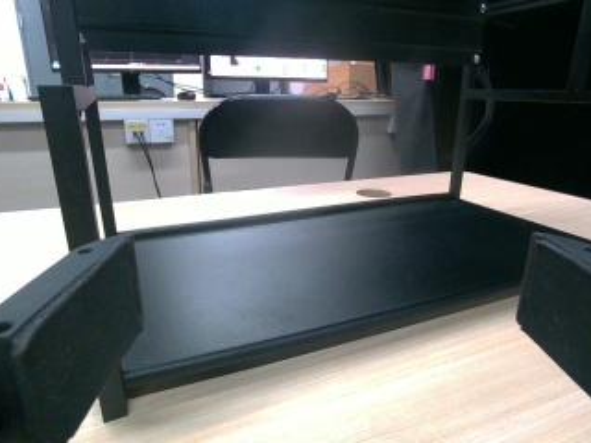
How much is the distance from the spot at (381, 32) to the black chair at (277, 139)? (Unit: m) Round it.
Around 0.76m.

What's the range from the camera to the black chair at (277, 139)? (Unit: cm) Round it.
Around 109cm.

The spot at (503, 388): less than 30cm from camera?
Yes.

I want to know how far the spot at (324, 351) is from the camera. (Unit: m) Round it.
Around 0.21m.

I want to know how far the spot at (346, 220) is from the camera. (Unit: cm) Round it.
Around 40cm.

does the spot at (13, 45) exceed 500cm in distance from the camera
No.

